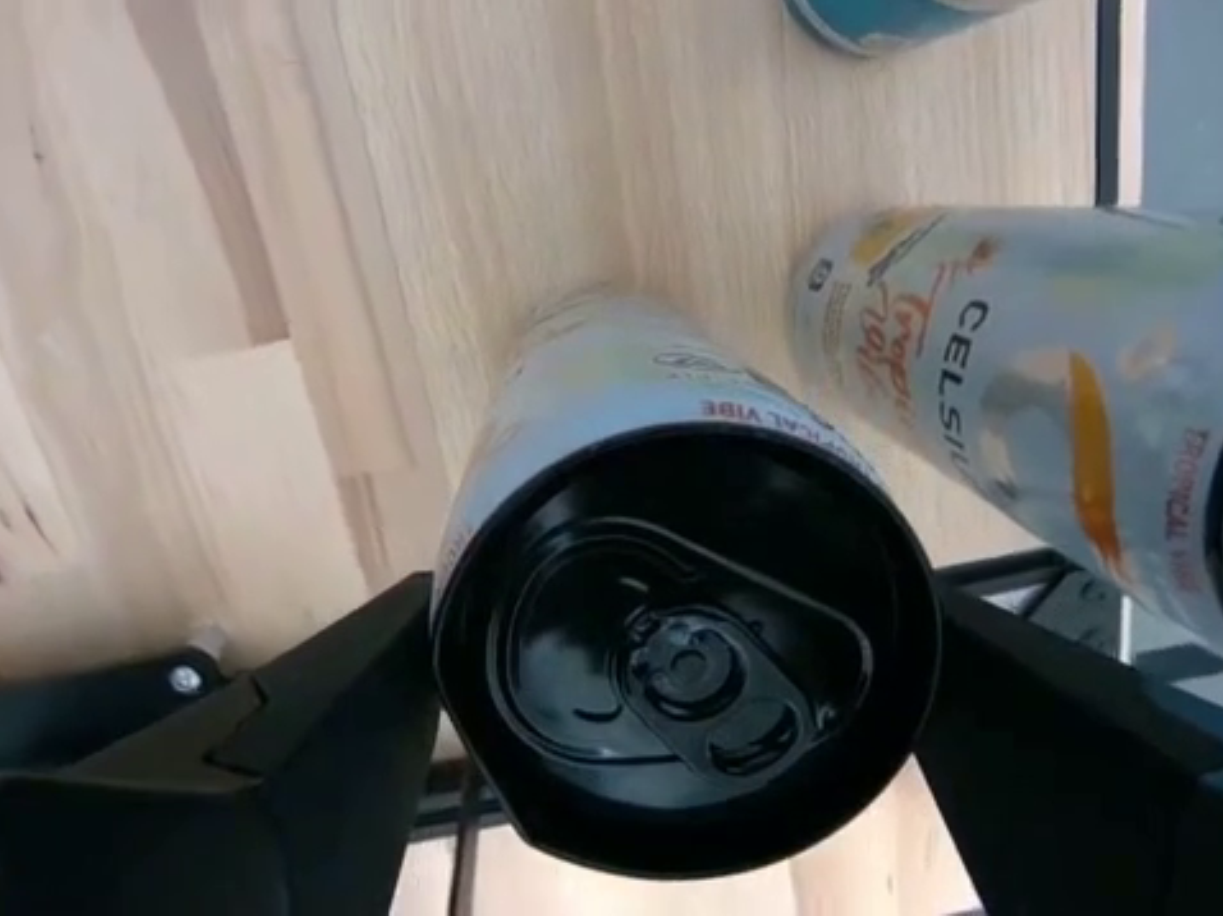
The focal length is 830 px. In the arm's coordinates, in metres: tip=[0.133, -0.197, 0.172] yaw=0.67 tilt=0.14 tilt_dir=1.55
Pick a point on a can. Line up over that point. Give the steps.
Can: at (686, 600)
Where the gripper would land: (678, 598)
Gap right in the picture ≈ -0.003 m
Gap up in the picture ≈ 0.007 m
Picture right, in the arm's axes = (cos(yaw), sin(yaw)) = (cos(0.67), sin(0.67)) = (0.784, 0.621)
Picture up, in the arm's axes = (-sin(yaw), cos(yaw)) = (-0.621, 0.784)
Move = gap right · picture right + gap up · picture up = -0.003 · (0.784, 0.621) + 0.007 · (-0.621, 0.784) = (-0.007, 0.004) m
Target = tip + move = (0.133, -0.197) + (-0.007, 0.004) = (0.126, -0.193) m
Length of the move = √((-0.007)² + 0.004²) = 0.008 m
Lined up to begin with (within 0.02 m)? 0.008 < 0.02, so yes
